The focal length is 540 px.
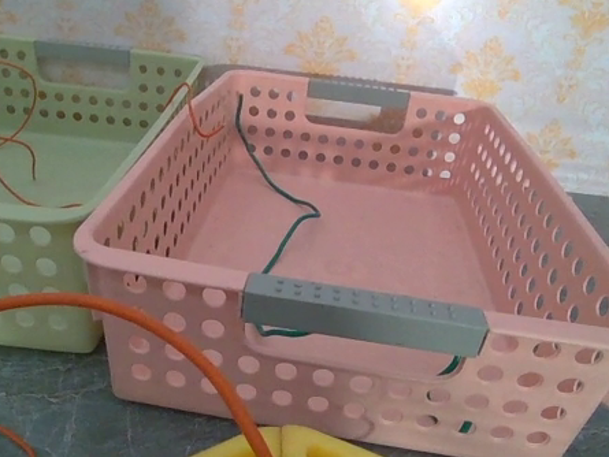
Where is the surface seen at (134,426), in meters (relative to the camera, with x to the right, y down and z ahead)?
(-0.071, 0.083, 0.218)

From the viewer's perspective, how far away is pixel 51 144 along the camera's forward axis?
17.72 inches

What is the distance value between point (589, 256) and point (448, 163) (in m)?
0.216

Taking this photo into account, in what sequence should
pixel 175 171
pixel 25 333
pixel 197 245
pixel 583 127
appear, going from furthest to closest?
pixel 583 127 → pixel 197 245 → pixel 175 171 → pixel 25 333

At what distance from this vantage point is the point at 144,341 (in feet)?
0.675

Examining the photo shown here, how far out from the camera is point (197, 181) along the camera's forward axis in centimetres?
35.1

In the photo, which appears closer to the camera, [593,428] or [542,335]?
[542,335]

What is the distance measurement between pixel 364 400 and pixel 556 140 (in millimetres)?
381

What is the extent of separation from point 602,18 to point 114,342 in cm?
45.1

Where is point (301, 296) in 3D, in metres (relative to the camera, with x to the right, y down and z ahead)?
(-0.001, 0.022, 0.173)

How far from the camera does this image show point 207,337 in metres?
0.198

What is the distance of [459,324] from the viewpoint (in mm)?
170

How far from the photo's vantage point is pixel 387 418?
21.5 centimetres

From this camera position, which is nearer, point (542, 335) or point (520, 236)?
point (542, 335)

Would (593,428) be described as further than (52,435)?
Yes

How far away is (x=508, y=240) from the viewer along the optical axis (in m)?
0.324

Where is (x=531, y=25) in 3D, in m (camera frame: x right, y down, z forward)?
(0.185, -0.166, 0.449)

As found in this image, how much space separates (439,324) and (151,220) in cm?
15.3

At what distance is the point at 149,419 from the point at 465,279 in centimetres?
21.4

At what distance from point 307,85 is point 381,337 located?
0.294m

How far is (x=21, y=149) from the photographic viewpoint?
17.09 inches

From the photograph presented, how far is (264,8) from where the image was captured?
441 millimetres

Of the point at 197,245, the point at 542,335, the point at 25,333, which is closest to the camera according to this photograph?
the point at 542,335
